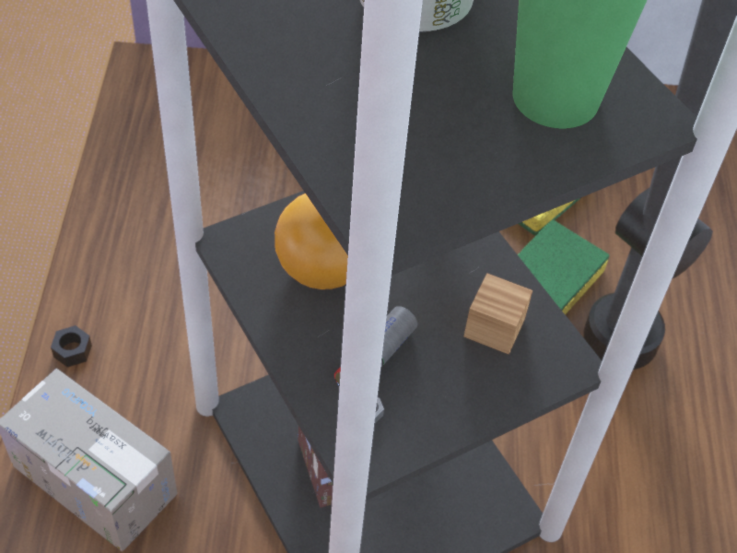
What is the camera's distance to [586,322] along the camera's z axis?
1.122 metres

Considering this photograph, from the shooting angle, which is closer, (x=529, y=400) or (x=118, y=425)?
(x=529, y=400)

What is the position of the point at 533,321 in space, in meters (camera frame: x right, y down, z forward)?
(0.119, 0.032, 0.830)

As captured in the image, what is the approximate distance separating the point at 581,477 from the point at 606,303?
255 mm

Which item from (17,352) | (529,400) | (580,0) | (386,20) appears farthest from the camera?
(17,352)

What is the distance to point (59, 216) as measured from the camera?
2.196m

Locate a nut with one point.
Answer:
(68, 338)

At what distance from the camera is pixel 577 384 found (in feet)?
2.619

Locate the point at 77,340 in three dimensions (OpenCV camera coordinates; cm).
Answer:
(-27.6, 6.1, 108.9)

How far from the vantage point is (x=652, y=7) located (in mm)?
1439

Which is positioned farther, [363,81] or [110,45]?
[110,45]

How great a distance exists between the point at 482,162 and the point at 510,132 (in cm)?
2.8

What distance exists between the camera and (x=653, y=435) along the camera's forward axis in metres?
1.066

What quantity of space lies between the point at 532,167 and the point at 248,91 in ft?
0.515

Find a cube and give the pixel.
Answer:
(497, 313)

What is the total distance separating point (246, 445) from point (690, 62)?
49.9 centimetres

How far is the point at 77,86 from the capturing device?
7.924 ft

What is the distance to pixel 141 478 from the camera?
0.926 m

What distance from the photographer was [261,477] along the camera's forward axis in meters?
1.006
